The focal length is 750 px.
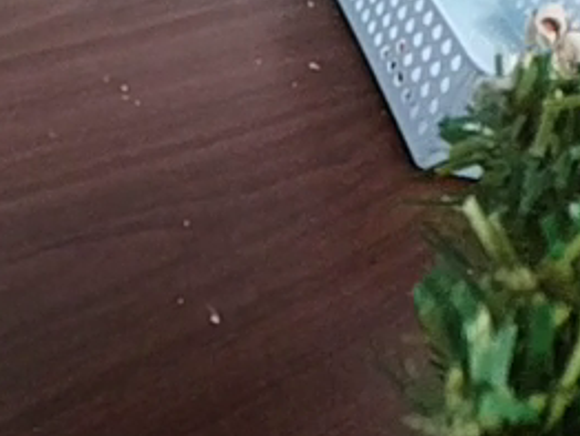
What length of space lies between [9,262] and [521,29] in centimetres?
51.6

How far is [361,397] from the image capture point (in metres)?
0.312

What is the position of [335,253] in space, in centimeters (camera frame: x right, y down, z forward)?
(2.2, 1.7, 36.7)

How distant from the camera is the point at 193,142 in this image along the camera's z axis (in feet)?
1.267

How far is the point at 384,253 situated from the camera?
0.381 m

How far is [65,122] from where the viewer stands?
0.363 metres

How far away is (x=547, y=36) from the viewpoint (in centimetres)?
57.0

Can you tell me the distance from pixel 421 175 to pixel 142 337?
0.703 ft

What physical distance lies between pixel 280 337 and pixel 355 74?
0.233 m

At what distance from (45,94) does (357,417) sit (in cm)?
22.7

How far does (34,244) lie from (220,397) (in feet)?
0.338

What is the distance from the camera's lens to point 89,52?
413mm

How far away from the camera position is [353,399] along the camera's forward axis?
0.309m

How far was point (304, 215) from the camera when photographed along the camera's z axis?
0.378m

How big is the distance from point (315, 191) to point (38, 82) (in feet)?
0.518

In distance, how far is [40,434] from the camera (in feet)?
0.811

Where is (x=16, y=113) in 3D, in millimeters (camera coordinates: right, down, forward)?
(-136, -55, 357)

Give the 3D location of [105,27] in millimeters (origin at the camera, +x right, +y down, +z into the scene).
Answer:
(-109, -117, 434)
